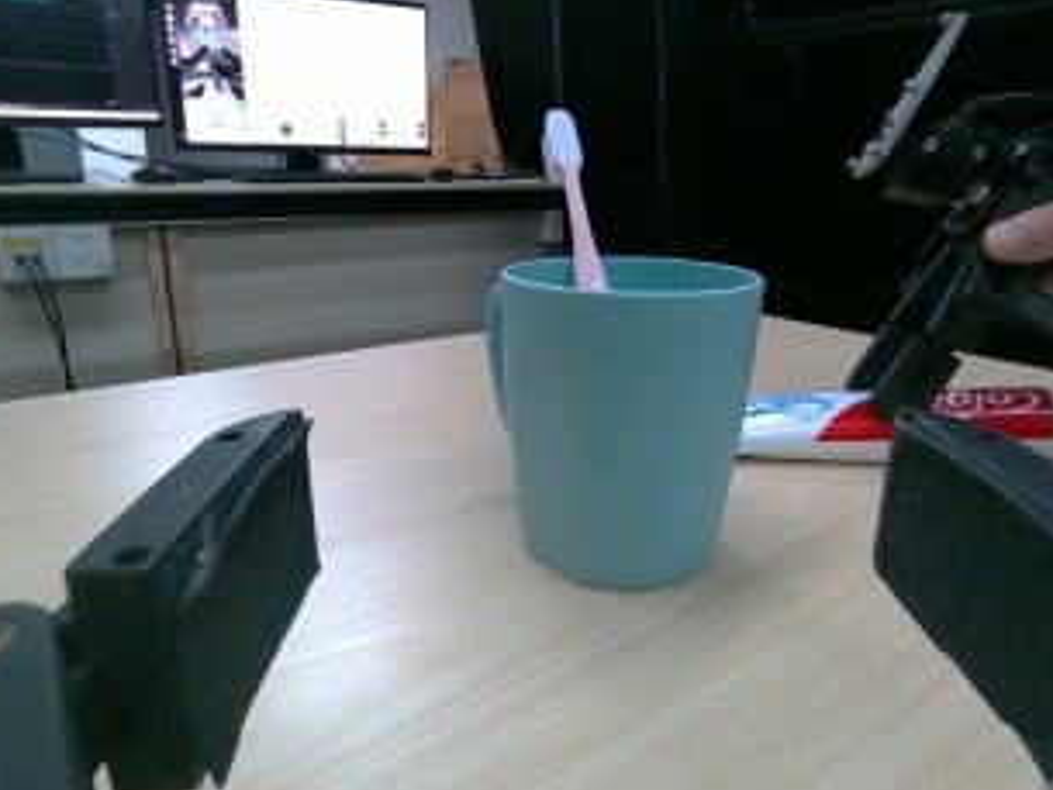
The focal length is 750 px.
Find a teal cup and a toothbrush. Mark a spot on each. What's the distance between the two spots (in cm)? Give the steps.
Teal cup: at (619, 360), depth ≈ 21.8 cm
Toothbrush: at (561, 136), depth ≈ 30.3 cm
Gap in the image plane ≈ 9.7 cm
Depth gap = 30.3 - 21.8 = 8.5 cm
Straight-line distance = sqrt(gap in the image plane^2 + depth gap^2) = sqrt(9.7^2 + 8.5^2) = 12.9 cm
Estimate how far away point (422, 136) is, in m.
1.799
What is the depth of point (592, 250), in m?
0.285
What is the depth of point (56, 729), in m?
0.050
